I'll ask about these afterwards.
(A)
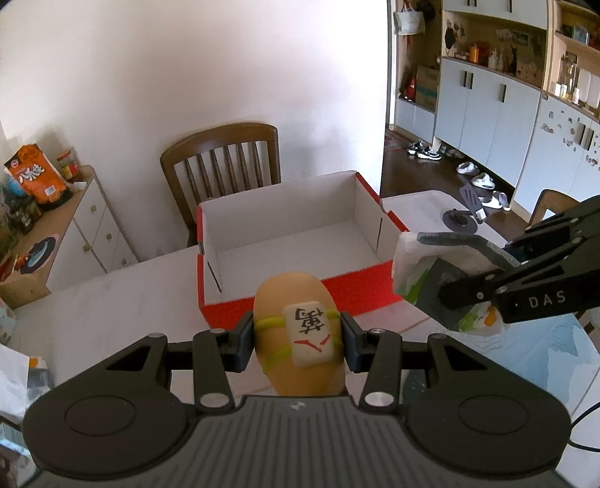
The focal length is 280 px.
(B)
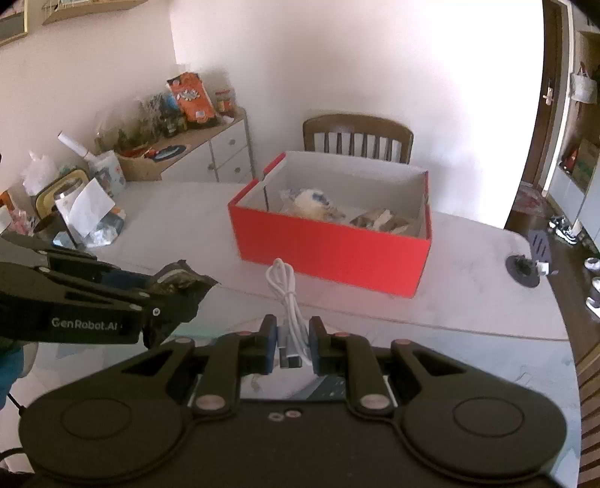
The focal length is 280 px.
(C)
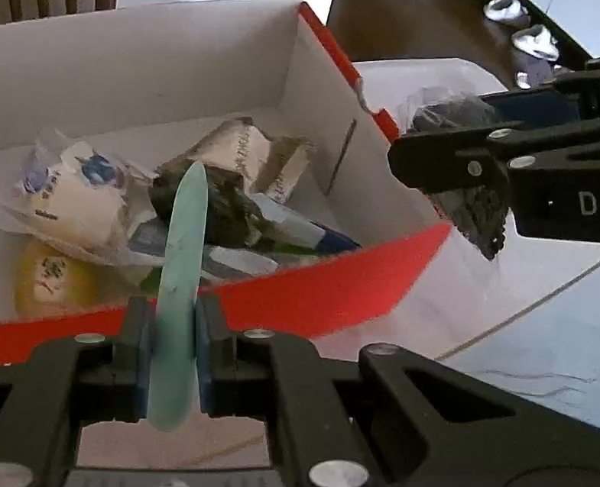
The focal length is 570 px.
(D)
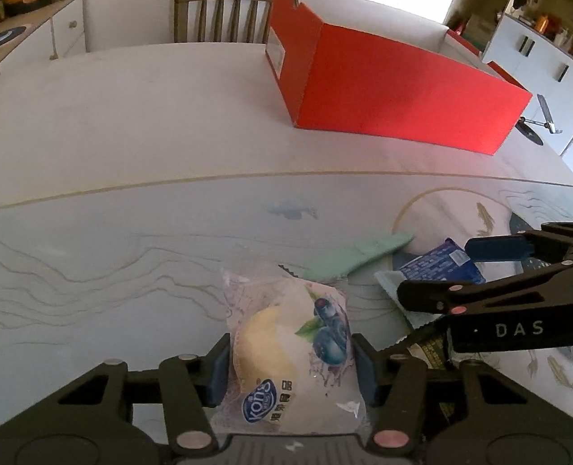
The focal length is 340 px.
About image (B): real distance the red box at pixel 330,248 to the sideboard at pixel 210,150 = 808 millimetres.
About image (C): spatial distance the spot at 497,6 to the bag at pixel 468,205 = 2443 millimetres.
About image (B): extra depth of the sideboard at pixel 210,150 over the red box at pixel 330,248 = 606 millimetres.
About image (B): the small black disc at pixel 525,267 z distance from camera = 388 millimetres.
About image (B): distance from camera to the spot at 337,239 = 350 millimetres.
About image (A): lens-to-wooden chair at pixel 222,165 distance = 1064 millimetres.
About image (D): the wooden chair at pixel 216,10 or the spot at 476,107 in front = The spot at 476,107.
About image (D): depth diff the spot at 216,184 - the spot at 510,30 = -1495 millimetres.
